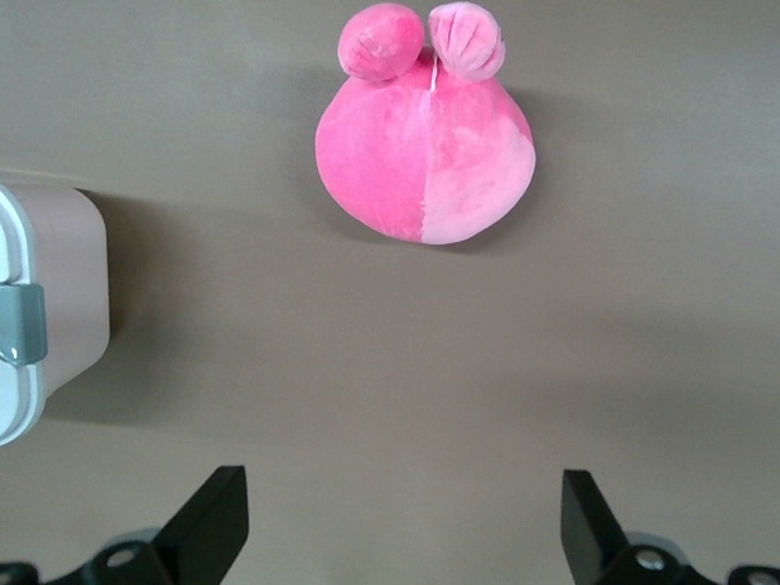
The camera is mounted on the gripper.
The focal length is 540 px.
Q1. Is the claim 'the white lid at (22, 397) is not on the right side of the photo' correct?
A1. yes

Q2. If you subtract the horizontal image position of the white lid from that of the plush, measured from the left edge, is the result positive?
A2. yes

